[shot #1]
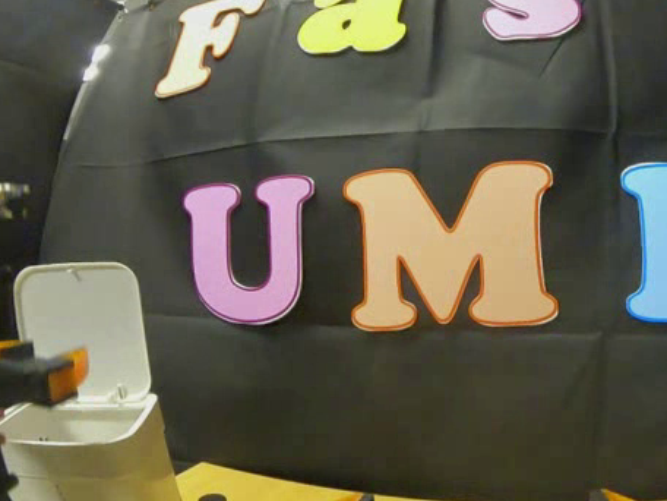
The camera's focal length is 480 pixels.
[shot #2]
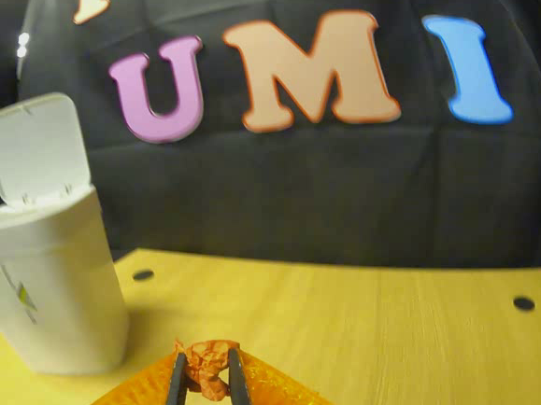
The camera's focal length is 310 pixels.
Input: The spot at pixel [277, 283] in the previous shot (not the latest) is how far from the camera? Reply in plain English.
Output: The spot at pixel [277, 283] in the previous shot (not the latest) is at a depth of 92.5 cm.
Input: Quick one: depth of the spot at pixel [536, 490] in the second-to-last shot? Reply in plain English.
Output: The spot at pixel [536, 490] in the second-to-last shot is at a depth of 69.6 cm.
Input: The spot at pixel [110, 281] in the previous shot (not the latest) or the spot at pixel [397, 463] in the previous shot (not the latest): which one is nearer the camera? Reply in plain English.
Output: Between the spot at pixel [110, 281] in the previous shot (not the latest) and the spot at pixel [397, 463] in the previous shot (not the latest), the lens is nearest to the spot at pixel [110, 281] in the previous shot (not the latest).
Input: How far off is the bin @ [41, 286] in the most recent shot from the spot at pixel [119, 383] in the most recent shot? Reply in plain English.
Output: The actual distance between the spot at pixel [119, 383] in the most recent shot and the bin @ [41, 286] in the most recent shot is close to 20.9 cm.
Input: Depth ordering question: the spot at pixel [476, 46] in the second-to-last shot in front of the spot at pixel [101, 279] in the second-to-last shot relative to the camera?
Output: No.
